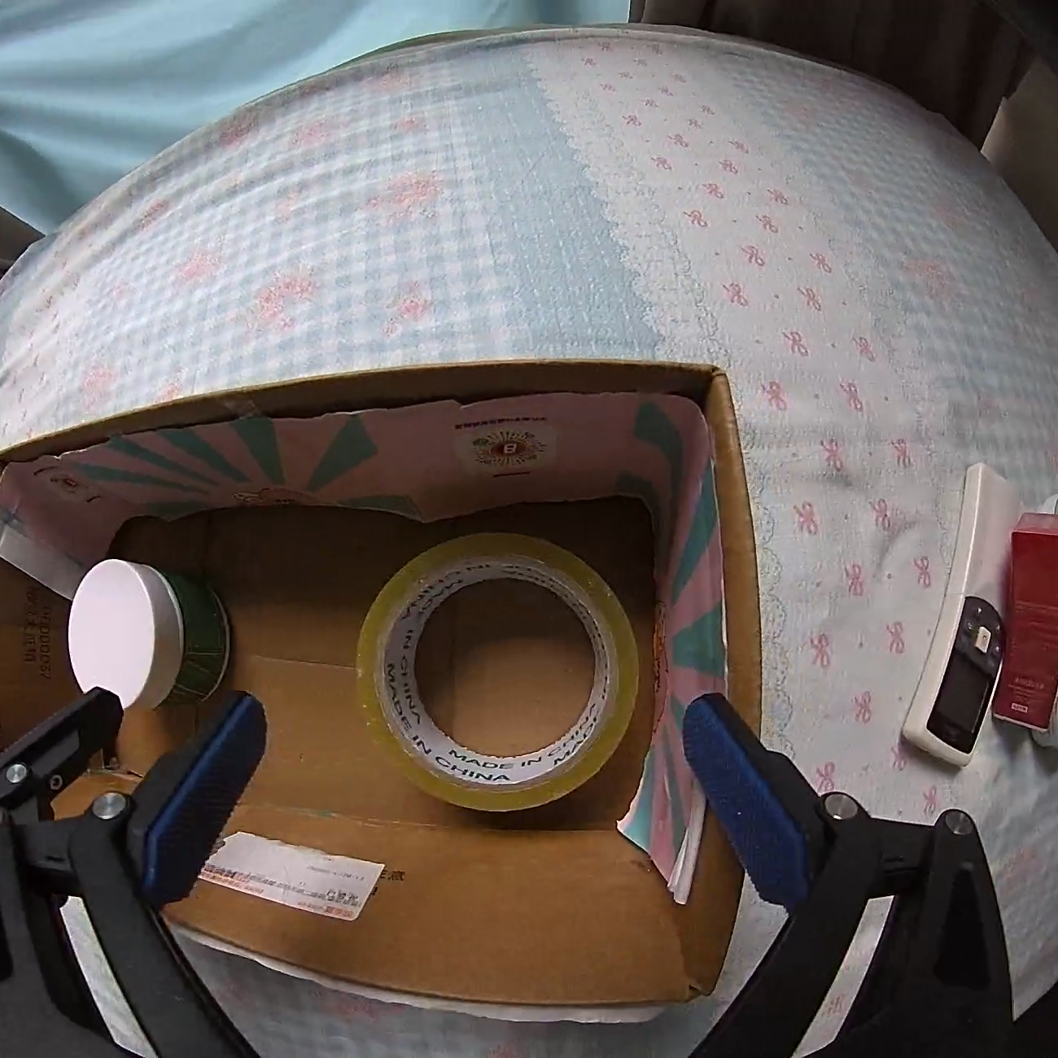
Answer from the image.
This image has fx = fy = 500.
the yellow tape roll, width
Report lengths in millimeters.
Measured across, the yellow tape roll comes to 95 millimeters.
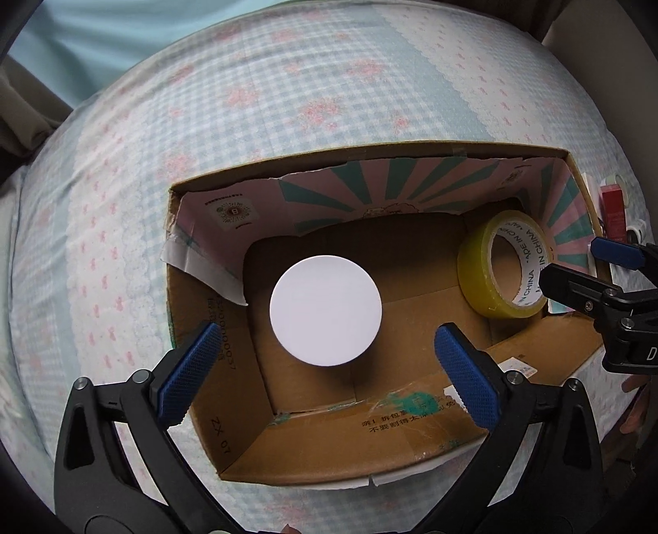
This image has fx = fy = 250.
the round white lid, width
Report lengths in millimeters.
Measured across, the round white lid comes to 68 millimeters.
